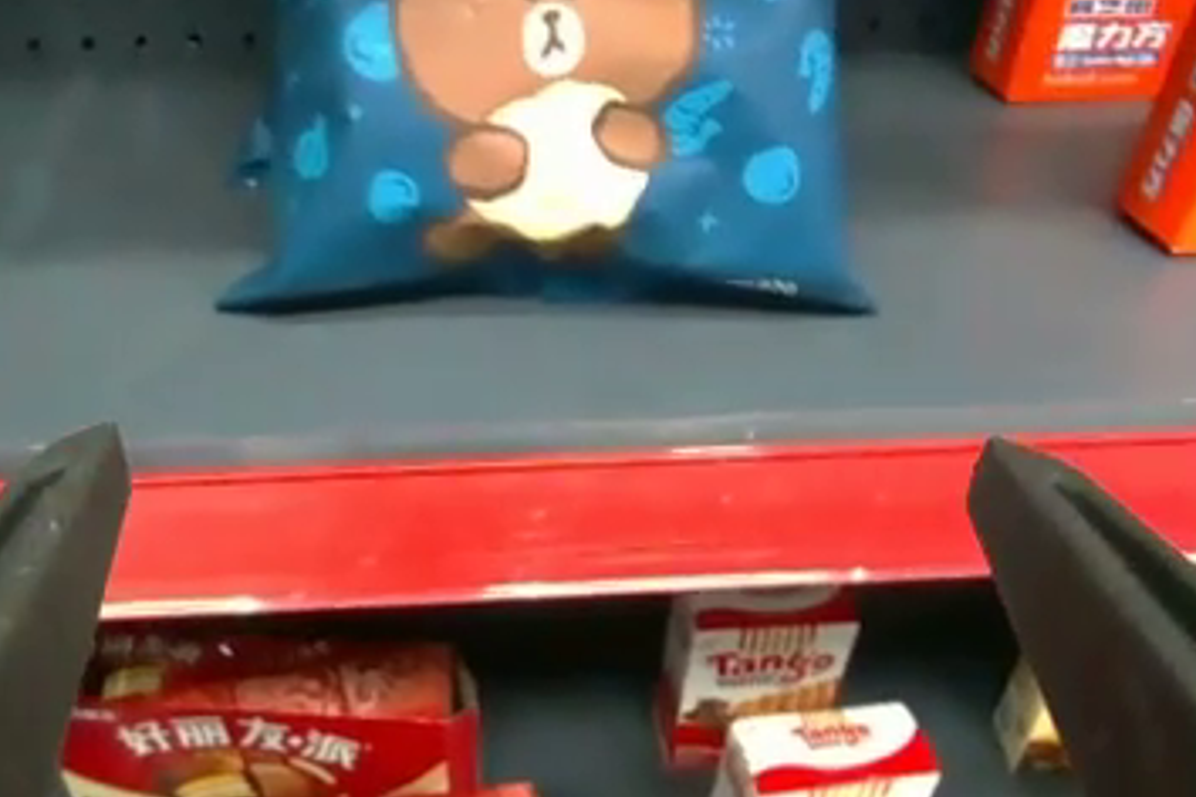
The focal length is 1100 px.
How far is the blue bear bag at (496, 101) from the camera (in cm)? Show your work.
Actual span ≈ 17.4 cm
Opposite edges: (271, 101), (836, 101)
Span in the image = 836 - 271 = 565 px
Distance = focal length × actual span / span in the image = 1100 × 17.4 / 565 = 33.9 cm
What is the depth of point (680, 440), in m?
0.317
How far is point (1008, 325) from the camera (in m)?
0.356
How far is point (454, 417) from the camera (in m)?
0.316
